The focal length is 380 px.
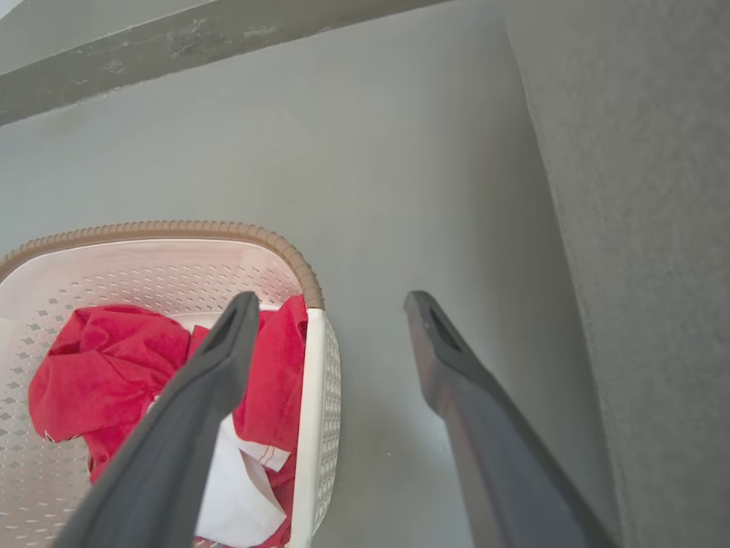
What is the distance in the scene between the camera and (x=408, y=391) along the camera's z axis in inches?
12.48

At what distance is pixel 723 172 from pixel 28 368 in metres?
0.432

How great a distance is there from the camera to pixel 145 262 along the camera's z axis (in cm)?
28.9

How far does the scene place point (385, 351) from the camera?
33.1 cm

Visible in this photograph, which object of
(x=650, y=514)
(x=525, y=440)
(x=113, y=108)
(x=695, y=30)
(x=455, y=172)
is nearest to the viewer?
(x=525, y=440)

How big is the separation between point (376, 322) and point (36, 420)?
11.23 inches

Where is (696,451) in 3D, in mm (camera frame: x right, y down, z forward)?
(108, 58, 129)

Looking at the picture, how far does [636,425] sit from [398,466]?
0.183 metres

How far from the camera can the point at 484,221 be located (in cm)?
36.1

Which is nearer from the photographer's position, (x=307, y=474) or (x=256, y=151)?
(x=307, y=474)

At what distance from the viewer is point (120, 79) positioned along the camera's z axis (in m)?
0.516

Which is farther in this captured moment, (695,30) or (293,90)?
(293,90)

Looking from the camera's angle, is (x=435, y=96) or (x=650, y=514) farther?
(x=435, y=96)

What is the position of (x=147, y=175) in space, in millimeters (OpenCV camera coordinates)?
(-300, -137, 480)

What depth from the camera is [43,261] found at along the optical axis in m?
0.272

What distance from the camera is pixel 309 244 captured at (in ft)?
1.265

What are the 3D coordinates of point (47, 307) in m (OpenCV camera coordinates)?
(-0.278, 0.030, 0.290)

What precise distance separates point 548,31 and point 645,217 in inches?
5.84

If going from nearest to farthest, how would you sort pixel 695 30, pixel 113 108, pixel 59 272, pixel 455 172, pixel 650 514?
pixel 695 30, pixel 650 514, pixel 59 272, pixel 455 172, pixel 113 108

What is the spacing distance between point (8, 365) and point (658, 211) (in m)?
0.427

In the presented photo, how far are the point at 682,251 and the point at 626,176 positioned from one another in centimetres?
4.3

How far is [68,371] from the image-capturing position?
26.1 centimetres

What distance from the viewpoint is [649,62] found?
5.46 inches
